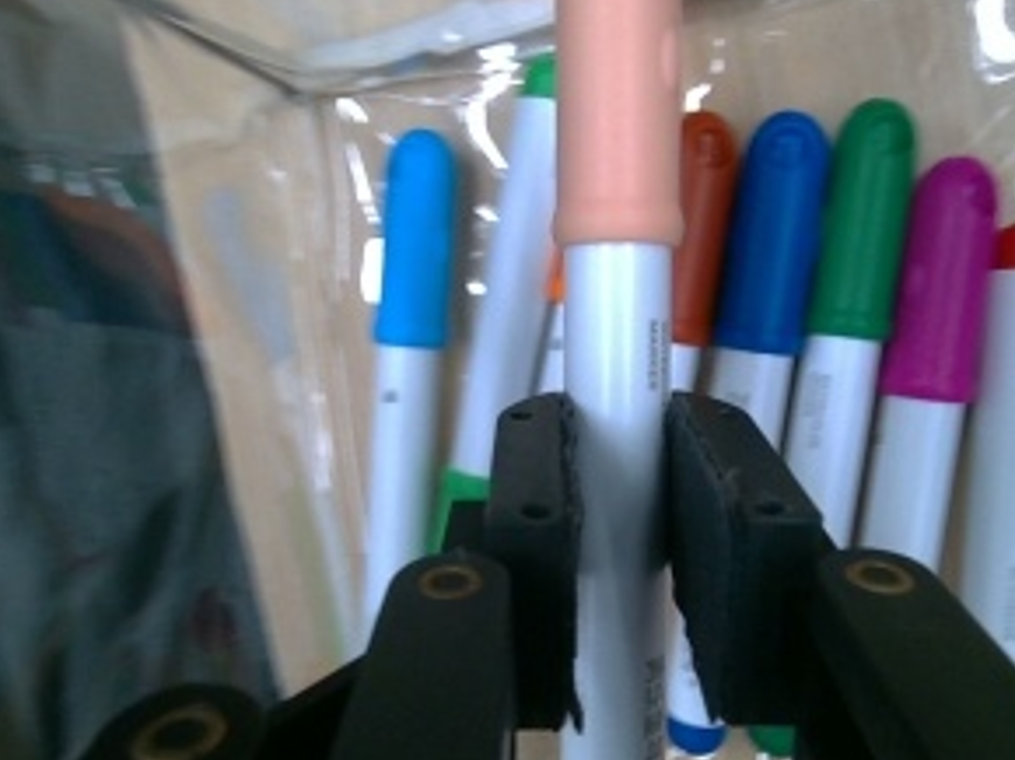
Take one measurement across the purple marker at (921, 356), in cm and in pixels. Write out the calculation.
Physical size ≈ 1.7 cm
Edge pixels: (887, 350), (976, 367)
Size in the image = √((976 − 887)² + (367 − 350)²) = 91 px
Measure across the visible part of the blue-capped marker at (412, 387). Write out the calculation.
Physical size ≈ 1.4 cm
Edge pixels: (377, 385), (440, 390)
Size in the image = √((440 − 377)² + (390 − 385)²) = 63 px
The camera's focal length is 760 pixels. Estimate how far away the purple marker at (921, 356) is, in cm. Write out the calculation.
Distance from the camera = focal length × physical size / size in the image = 760 × 1.7 / 91 = 14.2 cm
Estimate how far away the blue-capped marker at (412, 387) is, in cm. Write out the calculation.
Distance from the camera = focal length × physical size / size in the image = 760 × 1.4 / 63 = 16.9 cm
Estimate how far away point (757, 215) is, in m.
0.148
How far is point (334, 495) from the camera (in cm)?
18.9
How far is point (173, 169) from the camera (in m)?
0.189
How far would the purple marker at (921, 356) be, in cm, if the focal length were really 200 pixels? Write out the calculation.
Distance from the camera = focal length × physical size / size in the image = 200 × 1.7 / 91 = 3.7 cm
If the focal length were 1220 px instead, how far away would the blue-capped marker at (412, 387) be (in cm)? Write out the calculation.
Distance from the camera = focal length × physical size / size in the image = 1220 × 1.4 / 63 = 27.1 cm
